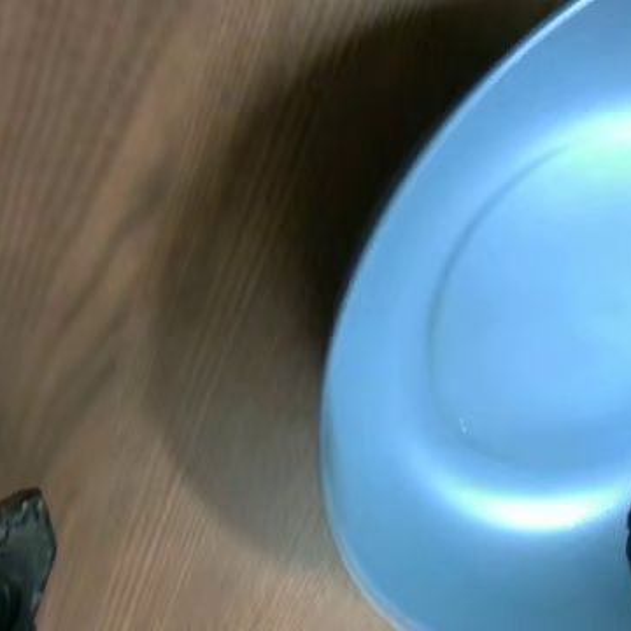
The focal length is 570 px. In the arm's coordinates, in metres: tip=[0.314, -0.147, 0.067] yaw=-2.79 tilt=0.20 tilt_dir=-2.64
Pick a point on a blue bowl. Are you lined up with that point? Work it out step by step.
Blue bowl: at (616, 321)
Going straight down, the gripper lands at: (277, 333)
Offset right in the image: about 0.113 m
Offset up in the image: about -0.005 m, after correcting for the viewing angle (in raw pixels, the point is above the landing spot)
Image right, in the arm's axes = (cos(yaw), sin(yaw)) = (cos(-2.79), sin(-2.79)) = (-0.939, -0.344)
Image up, in the arm's axes = (-sin(yaw), cos(yaw)) = (0.344, -0.939)
Move = offset right * image right + offset up * image up = 0.113 * (-0.939, -0.344) + (-0.005) * (0.344, -0.939) = (-0.108, -0.034) m
Target = tip + move = (0.314, -0.147) + (-0.108, -0.034) = (0.206, -0.181) m
Length of the move = sqrt((-0.108)^2 + (-0.034)^2) = 0.113 m
Lined up (within 0.02 m)? 0.113 >= 0.02, so no
